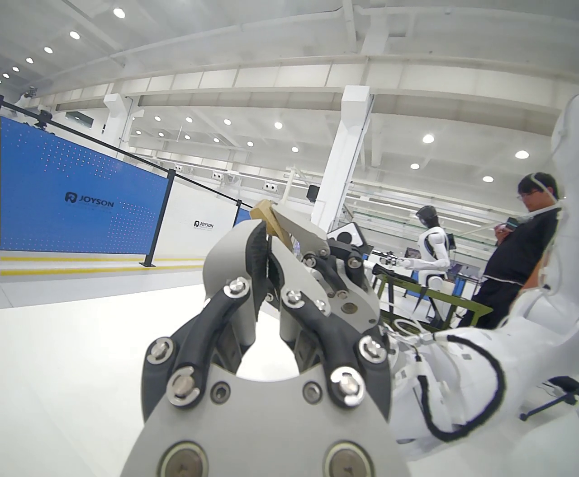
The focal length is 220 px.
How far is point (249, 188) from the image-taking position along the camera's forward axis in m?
7.133

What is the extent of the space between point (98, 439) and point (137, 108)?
9.619m

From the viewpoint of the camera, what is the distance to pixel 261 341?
0.525 metres

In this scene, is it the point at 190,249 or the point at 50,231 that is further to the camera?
the point at 190,249

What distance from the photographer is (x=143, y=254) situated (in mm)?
2432

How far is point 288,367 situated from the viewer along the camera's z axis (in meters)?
0.453

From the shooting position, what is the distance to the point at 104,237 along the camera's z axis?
200.8cm

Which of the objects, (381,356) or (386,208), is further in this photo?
(386,208)

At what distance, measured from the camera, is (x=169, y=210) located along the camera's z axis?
257.3 cm

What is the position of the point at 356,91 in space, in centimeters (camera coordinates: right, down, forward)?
(179.2, -324.4, 454.8)

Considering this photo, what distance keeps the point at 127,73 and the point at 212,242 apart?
706.4cm

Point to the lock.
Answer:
(264, 213)

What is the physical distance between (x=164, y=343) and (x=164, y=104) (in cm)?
887.8

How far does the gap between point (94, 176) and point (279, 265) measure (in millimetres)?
2370

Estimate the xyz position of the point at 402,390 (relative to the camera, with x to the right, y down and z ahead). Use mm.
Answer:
(107, 124, 172)

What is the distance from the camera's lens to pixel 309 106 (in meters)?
5.709

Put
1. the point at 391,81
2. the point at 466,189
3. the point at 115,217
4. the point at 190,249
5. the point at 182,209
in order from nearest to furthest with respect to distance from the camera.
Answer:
1. the point at 115,217
2. the point at 182,209
3. the point at 190,249
4. the point at 391,81
5. the point at 466,189

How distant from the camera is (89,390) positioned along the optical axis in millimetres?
260
